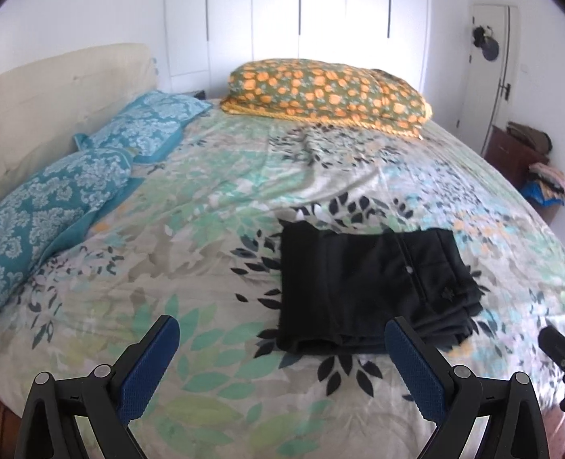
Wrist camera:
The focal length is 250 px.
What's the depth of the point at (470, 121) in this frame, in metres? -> 2.148 metres
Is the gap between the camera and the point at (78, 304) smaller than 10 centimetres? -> No
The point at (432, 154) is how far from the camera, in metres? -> 0.833 metres
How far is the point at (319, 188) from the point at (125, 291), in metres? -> 0.480 metres
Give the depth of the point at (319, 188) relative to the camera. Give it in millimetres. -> 604 millimetres
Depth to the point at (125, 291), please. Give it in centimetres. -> 35.7 centimetres
